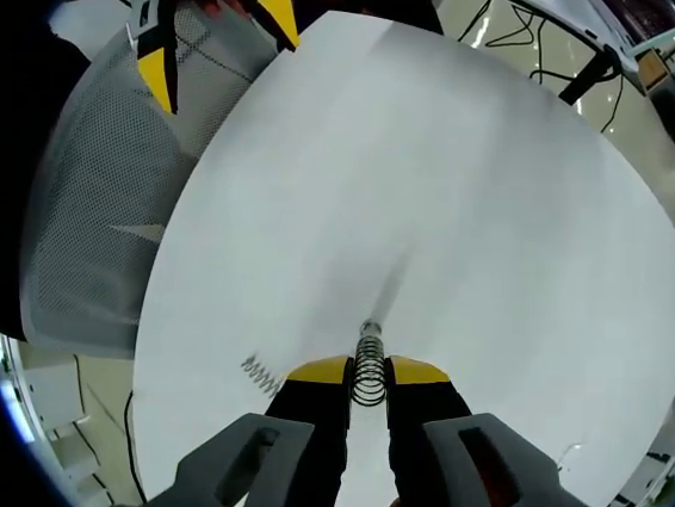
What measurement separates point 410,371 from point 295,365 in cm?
13.5

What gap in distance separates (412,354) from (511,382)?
11.0 cm

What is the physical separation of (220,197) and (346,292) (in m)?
0.15

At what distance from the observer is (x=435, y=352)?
18.8 cm

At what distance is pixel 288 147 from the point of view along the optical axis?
0.22 meters

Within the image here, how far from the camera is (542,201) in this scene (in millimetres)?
191

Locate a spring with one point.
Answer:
(366, 379)

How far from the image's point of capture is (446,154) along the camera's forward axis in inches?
8.12

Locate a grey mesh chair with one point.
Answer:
(93, 196)

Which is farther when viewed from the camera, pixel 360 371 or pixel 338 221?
pixel 338 221

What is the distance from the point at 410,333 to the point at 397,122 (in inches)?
7.61

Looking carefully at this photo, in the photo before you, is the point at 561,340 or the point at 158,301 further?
the point at 158,301

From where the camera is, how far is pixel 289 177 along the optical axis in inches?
8.61

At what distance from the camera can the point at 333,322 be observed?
0.20 meters

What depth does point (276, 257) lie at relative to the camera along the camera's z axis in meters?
0.21

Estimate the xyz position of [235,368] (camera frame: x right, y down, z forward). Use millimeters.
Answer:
(-96, 105, 204)

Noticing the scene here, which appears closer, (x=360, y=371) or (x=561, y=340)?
(x=360, y=371)

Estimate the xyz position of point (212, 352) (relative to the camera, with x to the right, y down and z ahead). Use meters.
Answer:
(-0.121, 0.094, 0.208)

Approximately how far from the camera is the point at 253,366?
20.2 cm
